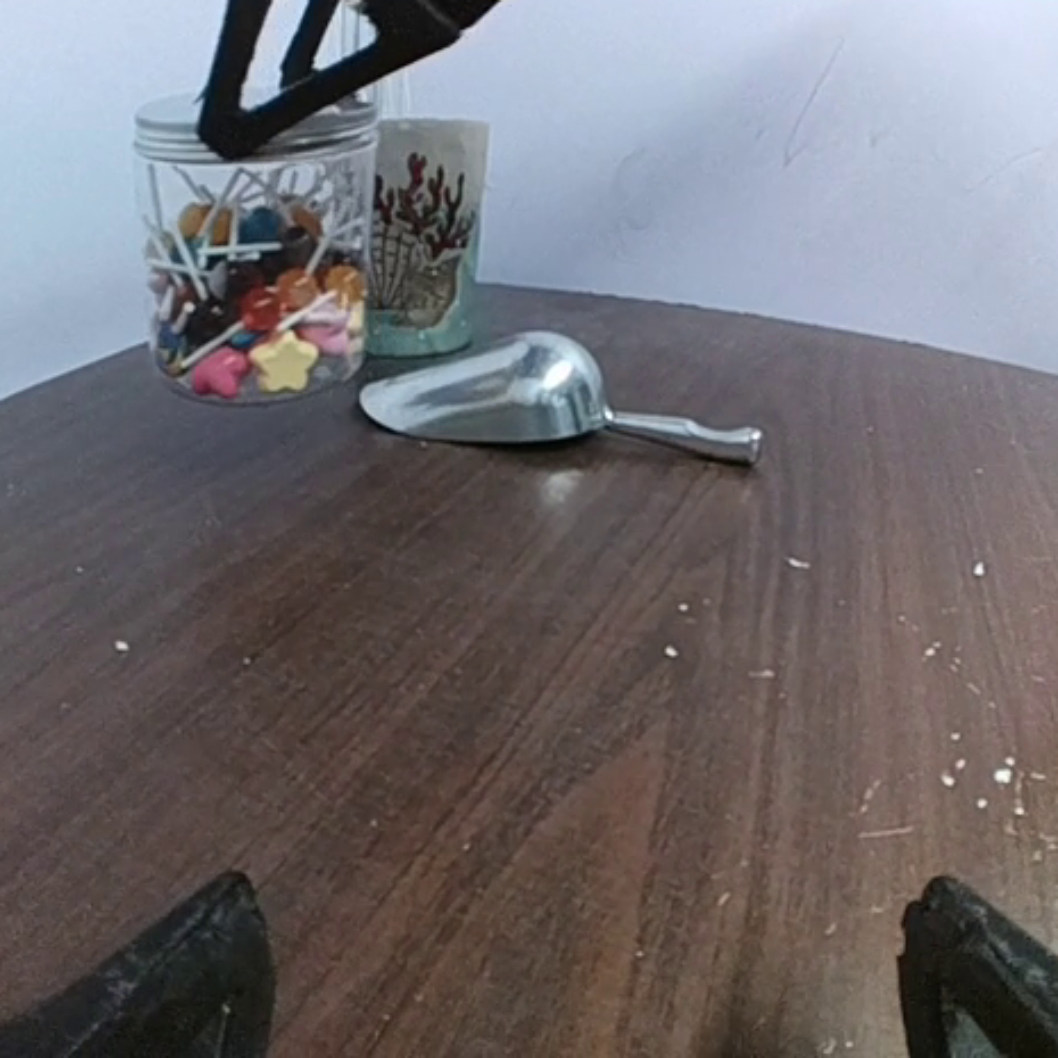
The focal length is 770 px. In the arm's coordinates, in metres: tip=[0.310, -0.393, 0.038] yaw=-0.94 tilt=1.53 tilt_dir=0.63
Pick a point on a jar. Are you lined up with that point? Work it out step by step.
Jar: at (258, 240)
Spot straight below the gripper: (579, 1029)
Gap right in the picture ≈ -0.106 m
Gap up in the picture ≈ 0.174 m
Picture right, in the arm's axes = (cos(yaw), sin(yaw)) = (cos(-0.94), sin(-0.94)) = (0.590, -0.808)
Picture up, in the arm's axes = (-sin(yaw), cos(yaw)) = (0.808, 0.590)
Move = gap right × picture right + gap up × picture up = -0.106 × (0.590, -0.808) + 0.174 × (0.808, 0.590) = (0.078, 0.188) m
Target = tip + move = (0.310, -0.393) + (0.078, 0.188) = (0.388, -0.205) m
Length of the move = √(0.078² + 0.188²) = 0.204 m
Lined up (within 0.02 m)? 0.204 ≥ 0.02, so no
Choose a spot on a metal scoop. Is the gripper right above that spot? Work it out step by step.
Metal scoop: at (531, 387)
Spot straight below the gripper: (579, 1029)
Gap right in the picture ≈ -0.023 m
Gap up in the picture ≈ 0.240 m
Picture right, in the arm's axes = (cos(yaw), sin(yaw)) = (cos(-0.94), sin(-0.94)) = (0.590, -0.808)
Picture up, in the arm's axes = (-sin(yaw), cos(yaw)) = (0.808, 0.590)
Move = gap right × picture right + gap up × picture up = -0.023 × (0.590, -0.808) + 0.240 × (0.808, 0.590) = (0.180, 0.160) m
Target = tip + move = (0.310, -0.393) + (0.180, 0.160) = (0.490, -0.233) m
Length of the move = √(0.180² + 0.160²) = 0.241 m
Lined up (within 0.02 m)? 0.241 ≥ 0.02, so no
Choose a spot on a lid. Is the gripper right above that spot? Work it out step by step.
Lid: at (167, 137)
Spot straight below the gripper: (579, 1029)
Gap right in the picture ≈ -0.131 m
Gap up in the picture ≈ 0.161 m
Picture right, in the arm's axes = (cos(yaw), sin(yaw)) = (cos(-0.94), sin(-0.94)) = (0.590, -0.808)
Picture up, in the arm's axes = (-sin(yaw), cos(yaw)) = (0.808, 0.590)
Move = gap right × picture right + gap up × picture up = -0.131 × (0.590, -0.808) + 0.161 × (0.808, 0.590) = (0.053, 0.201) m
Target = tip + move = (0.310, -0.393) + (0.053, 0.201) = (0.363, -0.192) m
Length of the move = √(0.053² + 0.201²) = 0.208 m
Lined up (within 0.02 m)? 0.208 ≥ 0.02, so no
